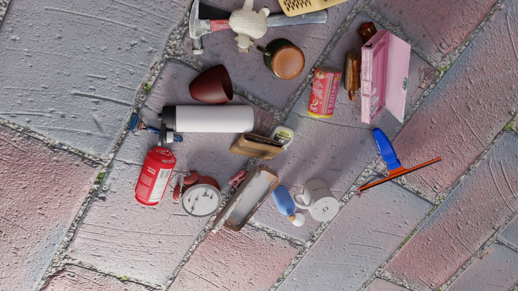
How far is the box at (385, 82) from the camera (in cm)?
91.0
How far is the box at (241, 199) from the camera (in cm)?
103.2
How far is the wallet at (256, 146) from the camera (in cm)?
97.6
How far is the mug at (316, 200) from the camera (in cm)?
107.5
